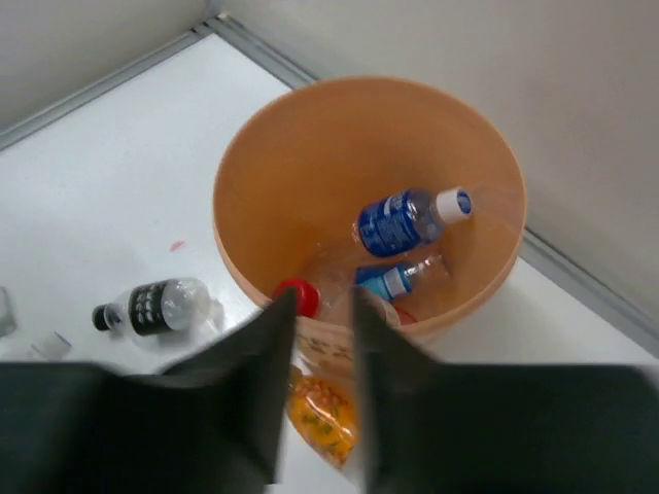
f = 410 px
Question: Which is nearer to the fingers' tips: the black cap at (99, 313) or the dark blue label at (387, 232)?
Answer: The dark blue label.

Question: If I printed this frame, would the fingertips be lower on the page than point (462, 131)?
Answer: Yes.

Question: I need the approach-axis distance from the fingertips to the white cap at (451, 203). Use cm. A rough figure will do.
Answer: Around 18 cm.

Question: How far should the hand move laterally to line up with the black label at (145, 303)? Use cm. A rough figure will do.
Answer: Left by 21 cm.

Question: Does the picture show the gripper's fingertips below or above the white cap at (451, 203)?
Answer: Below.

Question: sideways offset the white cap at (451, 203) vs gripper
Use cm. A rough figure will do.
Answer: Right by 11 cm.

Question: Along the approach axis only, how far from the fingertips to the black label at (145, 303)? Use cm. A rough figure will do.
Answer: Around 16 cm.

